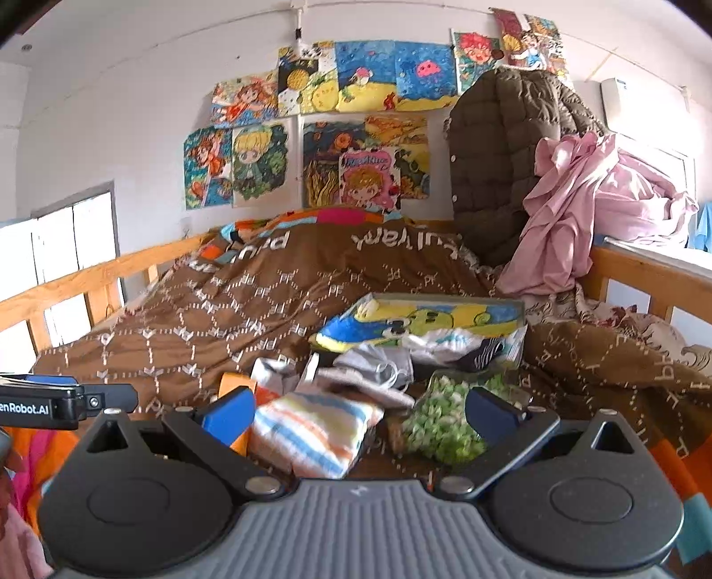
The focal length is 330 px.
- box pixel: (516, 307)
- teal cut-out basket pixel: not in view
